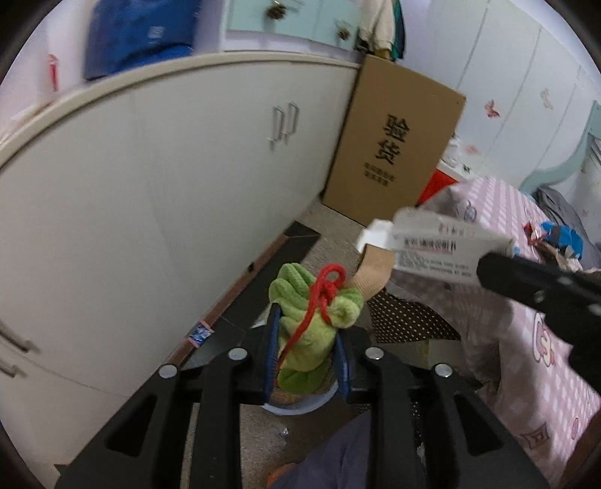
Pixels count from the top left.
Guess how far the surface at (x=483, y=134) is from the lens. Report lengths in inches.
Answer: 41.3 in.
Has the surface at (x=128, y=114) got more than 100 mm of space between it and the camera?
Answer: Yep.
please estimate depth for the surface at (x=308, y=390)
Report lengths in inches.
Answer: 4.0 in.
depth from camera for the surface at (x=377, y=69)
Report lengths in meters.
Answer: 0.668 m.
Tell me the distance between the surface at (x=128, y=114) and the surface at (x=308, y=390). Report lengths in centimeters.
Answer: 34.5 cm.
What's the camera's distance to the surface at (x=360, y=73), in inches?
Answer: 28.3 in.
